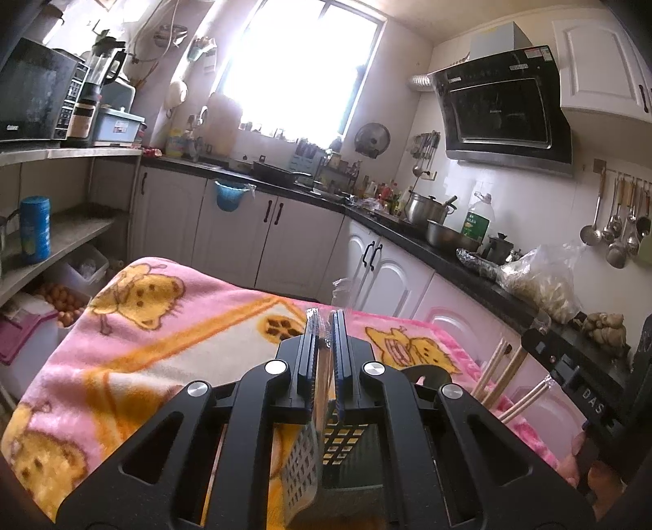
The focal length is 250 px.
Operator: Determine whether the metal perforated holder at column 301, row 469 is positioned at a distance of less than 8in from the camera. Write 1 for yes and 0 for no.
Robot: 1
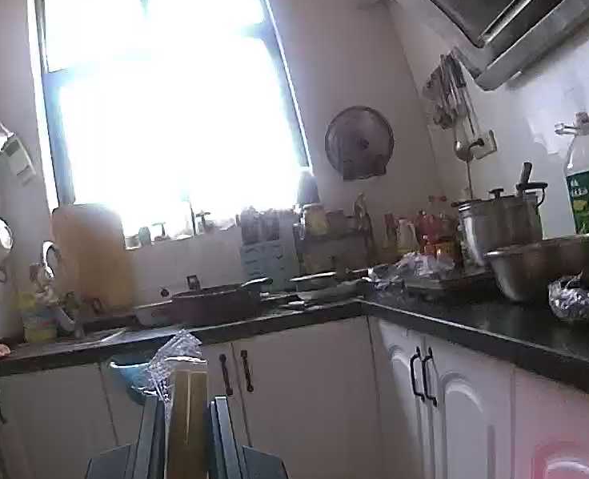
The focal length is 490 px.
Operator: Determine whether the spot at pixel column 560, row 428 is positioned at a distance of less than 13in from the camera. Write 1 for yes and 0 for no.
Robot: 0
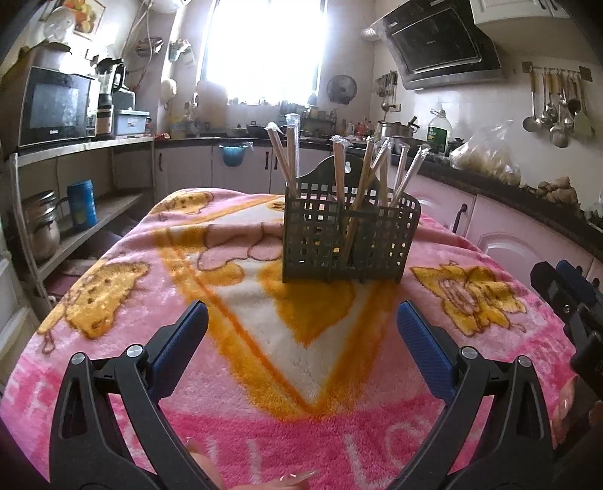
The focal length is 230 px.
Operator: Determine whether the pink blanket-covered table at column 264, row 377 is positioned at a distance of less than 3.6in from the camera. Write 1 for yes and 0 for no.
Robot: 0
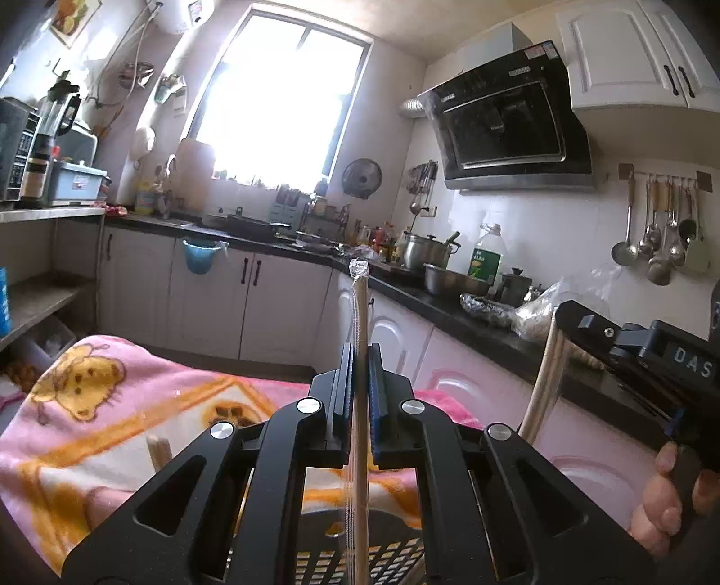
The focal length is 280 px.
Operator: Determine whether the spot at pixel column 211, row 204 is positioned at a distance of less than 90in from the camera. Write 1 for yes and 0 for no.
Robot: 1
